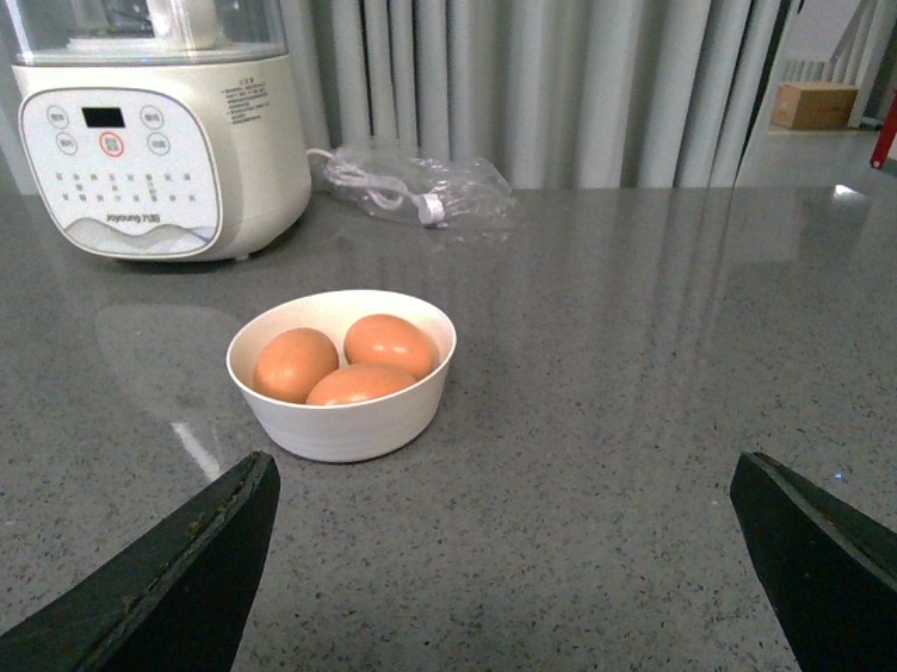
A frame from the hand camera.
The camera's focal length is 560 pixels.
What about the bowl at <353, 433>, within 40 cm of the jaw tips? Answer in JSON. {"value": true}
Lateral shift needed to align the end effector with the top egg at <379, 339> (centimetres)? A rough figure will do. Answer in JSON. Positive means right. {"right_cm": -5}
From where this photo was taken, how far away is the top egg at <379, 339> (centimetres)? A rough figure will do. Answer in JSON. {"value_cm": 30}
